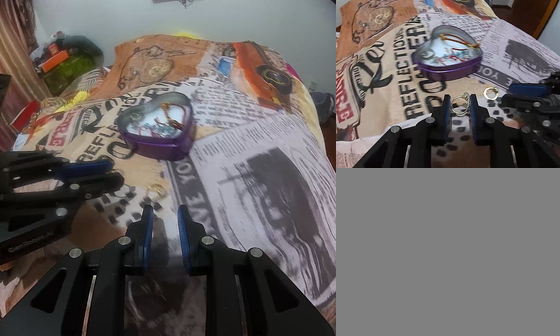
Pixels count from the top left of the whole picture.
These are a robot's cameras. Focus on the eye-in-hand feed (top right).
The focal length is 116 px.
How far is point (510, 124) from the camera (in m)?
0.131
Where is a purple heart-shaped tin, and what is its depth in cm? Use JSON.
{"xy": [449, 72], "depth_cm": 16.0}
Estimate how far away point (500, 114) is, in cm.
14.1
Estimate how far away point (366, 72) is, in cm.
17.1
